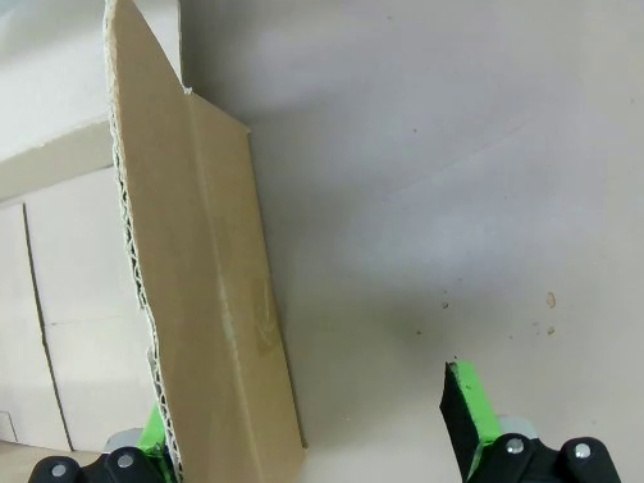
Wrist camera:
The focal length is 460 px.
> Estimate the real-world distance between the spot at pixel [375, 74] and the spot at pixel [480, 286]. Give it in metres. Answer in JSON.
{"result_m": 0.164}
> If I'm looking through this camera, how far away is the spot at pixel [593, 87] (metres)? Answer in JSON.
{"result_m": 0.285}
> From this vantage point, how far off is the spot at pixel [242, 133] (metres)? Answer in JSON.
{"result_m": 0.304}
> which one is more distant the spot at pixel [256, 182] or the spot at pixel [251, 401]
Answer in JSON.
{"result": "spot at pixel [256, 182]"}
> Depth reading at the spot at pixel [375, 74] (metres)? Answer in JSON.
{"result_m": 0.310}
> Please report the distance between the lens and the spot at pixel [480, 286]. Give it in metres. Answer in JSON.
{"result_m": 0.304}
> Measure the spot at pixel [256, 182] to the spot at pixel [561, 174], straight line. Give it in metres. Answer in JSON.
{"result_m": 0.217}
